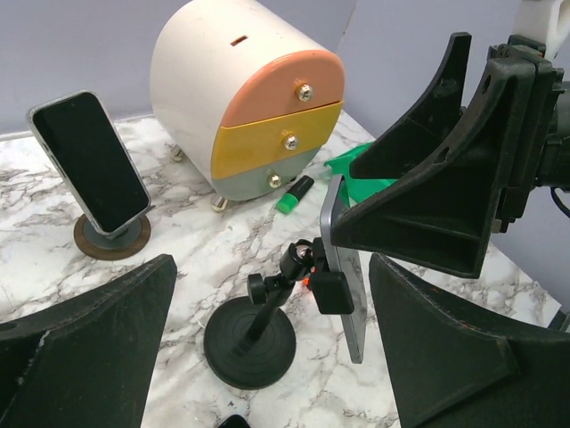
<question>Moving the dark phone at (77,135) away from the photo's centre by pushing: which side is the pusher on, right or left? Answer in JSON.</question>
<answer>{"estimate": "right"}</answer>
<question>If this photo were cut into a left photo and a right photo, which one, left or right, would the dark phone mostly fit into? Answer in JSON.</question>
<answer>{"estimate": "left"}</answer>
